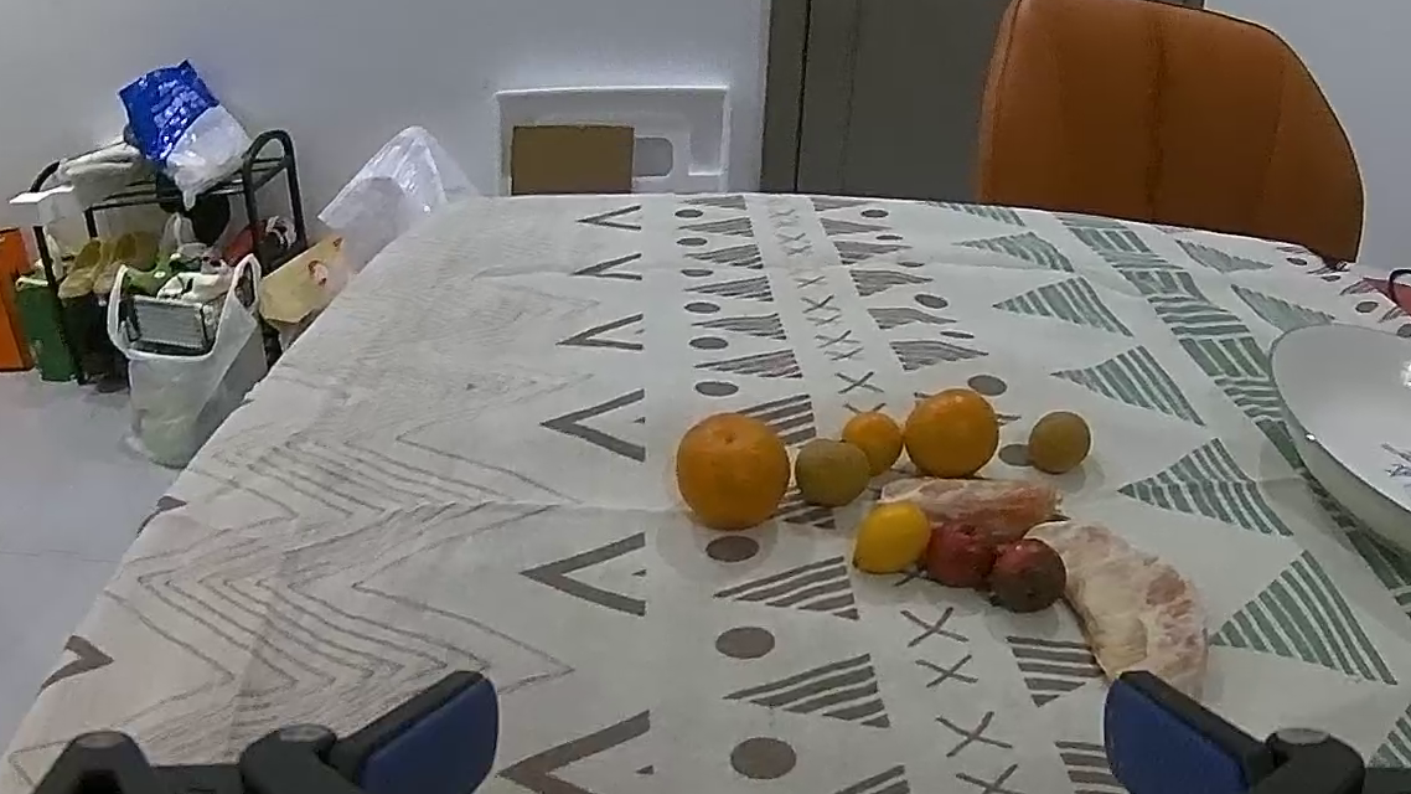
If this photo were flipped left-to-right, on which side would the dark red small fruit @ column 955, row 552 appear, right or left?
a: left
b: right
a
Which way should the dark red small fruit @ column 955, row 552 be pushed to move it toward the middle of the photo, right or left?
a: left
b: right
a
